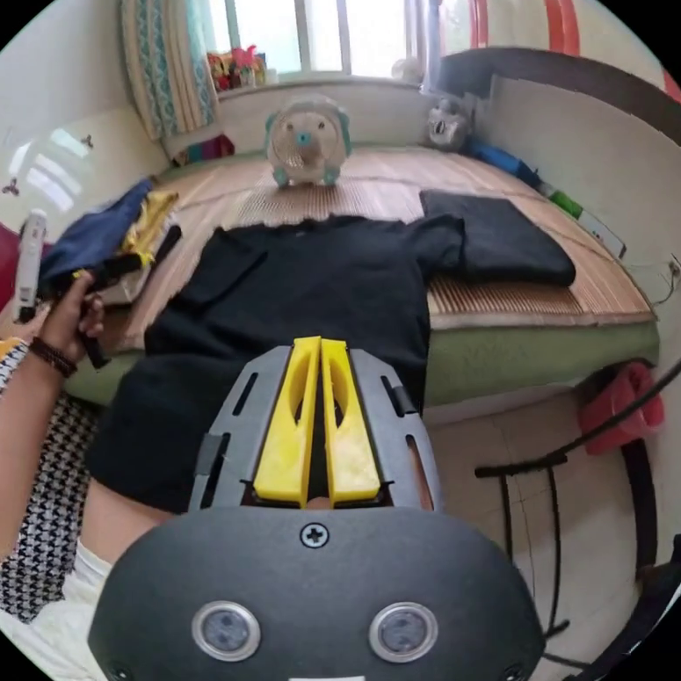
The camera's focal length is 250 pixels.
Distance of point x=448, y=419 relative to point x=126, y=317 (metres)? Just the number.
1.019
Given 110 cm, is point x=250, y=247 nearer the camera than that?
yes
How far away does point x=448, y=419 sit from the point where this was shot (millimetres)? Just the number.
809
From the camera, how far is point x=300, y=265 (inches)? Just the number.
19.2
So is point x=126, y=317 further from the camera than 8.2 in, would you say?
yes
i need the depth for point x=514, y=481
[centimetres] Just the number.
68.9
